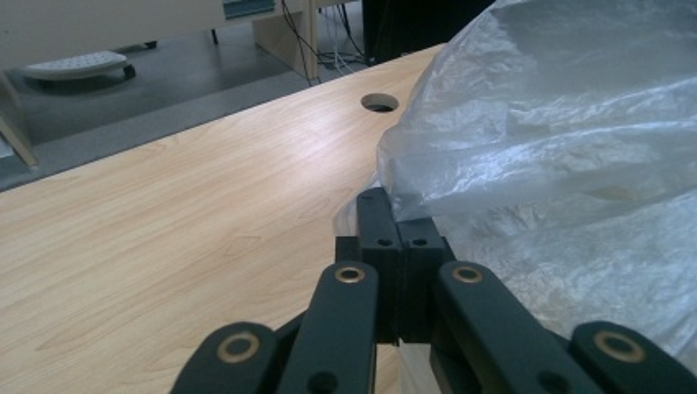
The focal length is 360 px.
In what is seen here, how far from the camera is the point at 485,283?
6.9 centimetres

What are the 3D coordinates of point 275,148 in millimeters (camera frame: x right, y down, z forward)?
(-80, -52, 383)

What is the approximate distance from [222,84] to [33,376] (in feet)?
5.33

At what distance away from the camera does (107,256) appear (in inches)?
10.87

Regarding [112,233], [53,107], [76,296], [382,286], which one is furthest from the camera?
[53,107]

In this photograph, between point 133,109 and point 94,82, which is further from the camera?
point 94,82

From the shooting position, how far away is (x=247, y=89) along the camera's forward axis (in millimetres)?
1632

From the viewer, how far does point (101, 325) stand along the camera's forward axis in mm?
238

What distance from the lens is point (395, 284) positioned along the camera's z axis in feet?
0.27

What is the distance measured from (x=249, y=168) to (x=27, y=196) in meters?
0.20

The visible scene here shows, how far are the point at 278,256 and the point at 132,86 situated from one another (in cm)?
170.9

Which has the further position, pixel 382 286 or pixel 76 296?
pixel 76 296

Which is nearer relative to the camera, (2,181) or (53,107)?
(2,181)

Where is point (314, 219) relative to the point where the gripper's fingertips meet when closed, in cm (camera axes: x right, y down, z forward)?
(-4.1, 1.2, 20.1)

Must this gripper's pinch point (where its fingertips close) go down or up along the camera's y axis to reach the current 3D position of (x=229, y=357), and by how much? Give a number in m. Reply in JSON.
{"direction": "down", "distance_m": 0.017}

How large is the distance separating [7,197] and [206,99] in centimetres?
135.3

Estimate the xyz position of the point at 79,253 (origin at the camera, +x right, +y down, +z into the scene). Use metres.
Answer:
(-0.212, 0.044, 0.277)

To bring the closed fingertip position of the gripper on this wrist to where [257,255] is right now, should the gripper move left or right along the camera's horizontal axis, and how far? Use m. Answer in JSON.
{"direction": "left", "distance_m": 0.083}

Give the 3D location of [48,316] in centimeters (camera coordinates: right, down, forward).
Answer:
(-20.5, 8.1, 24.1)

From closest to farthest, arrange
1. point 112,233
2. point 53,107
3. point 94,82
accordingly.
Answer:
point 112,233 < point 53,107 < point 94,82

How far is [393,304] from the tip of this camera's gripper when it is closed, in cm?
3.5

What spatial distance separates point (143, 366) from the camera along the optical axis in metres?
0.22

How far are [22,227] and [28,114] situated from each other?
1566mm

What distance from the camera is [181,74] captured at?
5.583 ft

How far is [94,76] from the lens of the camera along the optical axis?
1.65 meters

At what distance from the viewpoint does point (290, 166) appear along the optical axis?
36.4cm

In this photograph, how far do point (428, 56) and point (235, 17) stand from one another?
3.547 ft
